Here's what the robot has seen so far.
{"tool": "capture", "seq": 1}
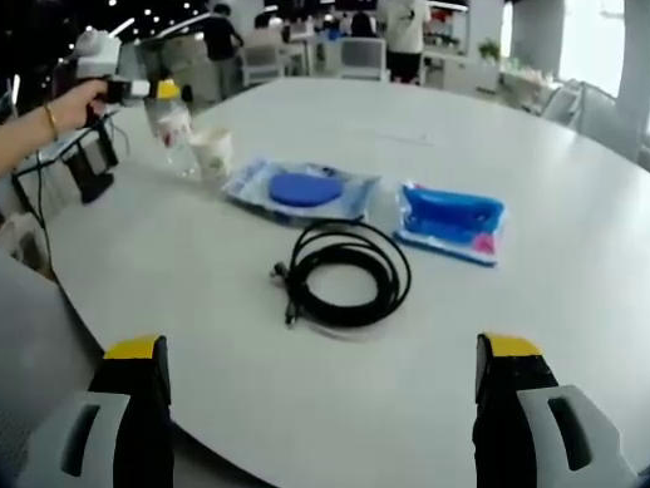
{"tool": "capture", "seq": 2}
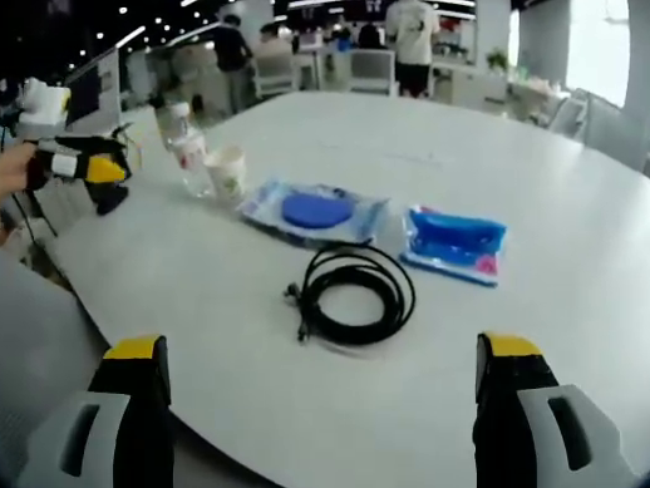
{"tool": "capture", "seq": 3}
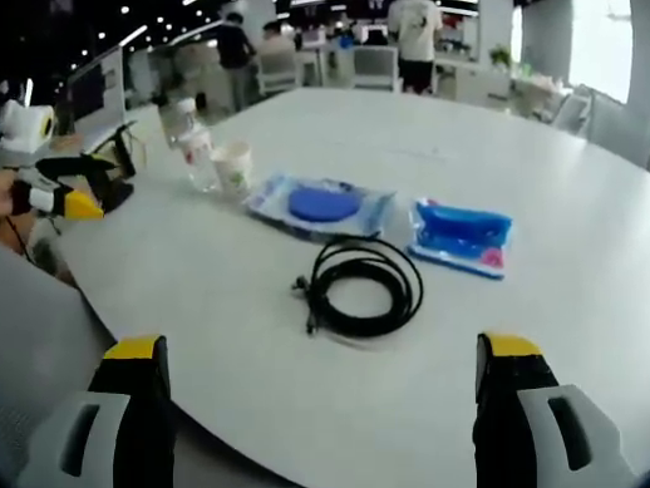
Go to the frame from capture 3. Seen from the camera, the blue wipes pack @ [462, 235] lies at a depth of 30cm.
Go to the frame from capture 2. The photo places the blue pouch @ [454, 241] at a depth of 30cm.
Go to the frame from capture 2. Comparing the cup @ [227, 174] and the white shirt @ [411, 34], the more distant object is the white shirt.
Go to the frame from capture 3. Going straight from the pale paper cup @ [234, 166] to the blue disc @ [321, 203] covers 15cm.
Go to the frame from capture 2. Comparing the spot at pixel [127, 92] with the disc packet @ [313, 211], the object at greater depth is the spot at pixel [127, 92].
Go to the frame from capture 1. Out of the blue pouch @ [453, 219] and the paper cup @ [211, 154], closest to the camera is the blue pouch.
